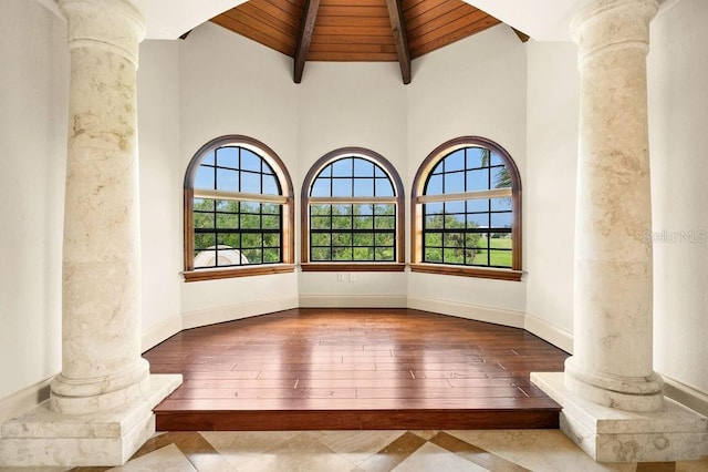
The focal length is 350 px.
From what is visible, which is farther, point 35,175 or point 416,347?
point 416,347

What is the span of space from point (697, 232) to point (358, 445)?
98.1 inches

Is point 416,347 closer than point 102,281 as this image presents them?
No

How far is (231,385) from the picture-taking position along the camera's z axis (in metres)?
2.68

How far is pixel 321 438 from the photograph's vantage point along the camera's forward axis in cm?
223

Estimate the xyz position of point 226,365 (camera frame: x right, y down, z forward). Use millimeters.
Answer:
(-1111, 1121, 3068)

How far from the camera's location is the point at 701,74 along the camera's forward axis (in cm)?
221

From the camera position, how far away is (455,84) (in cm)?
477

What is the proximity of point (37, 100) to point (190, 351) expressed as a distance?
7.72 feet

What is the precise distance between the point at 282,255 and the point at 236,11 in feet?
10.6

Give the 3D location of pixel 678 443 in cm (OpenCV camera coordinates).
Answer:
(188, 120, 205)

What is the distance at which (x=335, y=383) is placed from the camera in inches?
106

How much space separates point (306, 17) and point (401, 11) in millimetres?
1268

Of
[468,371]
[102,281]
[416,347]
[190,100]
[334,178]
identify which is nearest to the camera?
[102,281]

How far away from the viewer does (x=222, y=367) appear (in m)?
3.02

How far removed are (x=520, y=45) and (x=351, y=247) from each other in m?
3.41

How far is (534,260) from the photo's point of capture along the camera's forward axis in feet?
13.4

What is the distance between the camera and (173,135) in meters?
4.05

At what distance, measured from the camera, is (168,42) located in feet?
12.9

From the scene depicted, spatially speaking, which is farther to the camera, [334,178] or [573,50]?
[334,178]

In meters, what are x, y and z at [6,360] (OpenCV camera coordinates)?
(-2.11, 0.75, 2.14)

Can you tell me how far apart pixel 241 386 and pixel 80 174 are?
5.86 feet

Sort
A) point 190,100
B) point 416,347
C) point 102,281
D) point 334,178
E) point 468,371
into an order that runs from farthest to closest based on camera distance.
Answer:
point 334,178 → point 190,100 → point 416,347 → point 468,371 → point 102,281
